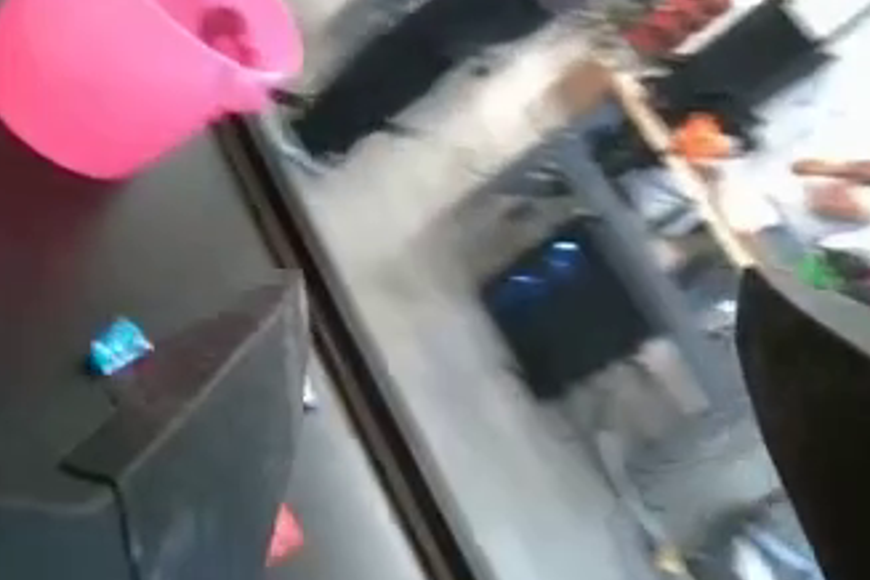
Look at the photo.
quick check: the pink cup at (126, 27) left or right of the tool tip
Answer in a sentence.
I'd say left.
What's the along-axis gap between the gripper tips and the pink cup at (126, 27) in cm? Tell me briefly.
30.6 cm in the pointing direction.
